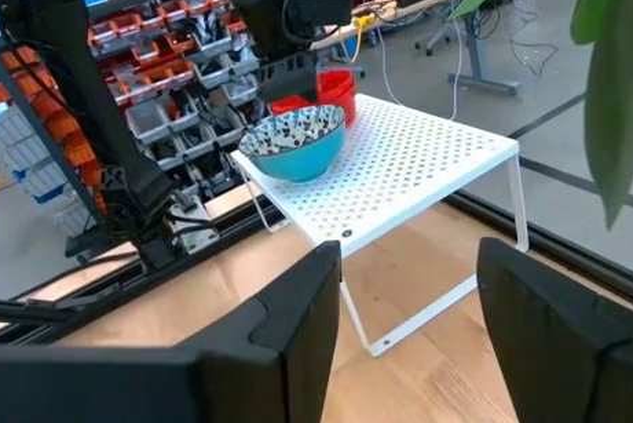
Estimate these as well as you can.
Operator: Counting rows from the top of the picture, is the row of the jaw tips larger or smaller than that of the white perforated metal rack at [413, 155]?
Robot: larger
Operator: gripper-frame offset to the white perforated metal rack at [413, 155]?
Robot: right by 4 cm, down by 8 cm, forward by 36 cm
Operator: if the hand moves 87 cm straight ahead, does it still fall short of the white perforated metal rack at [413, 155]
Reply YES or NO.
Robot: NO
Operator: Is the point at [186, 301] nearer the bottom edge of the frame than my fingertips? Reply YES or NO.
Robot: YES
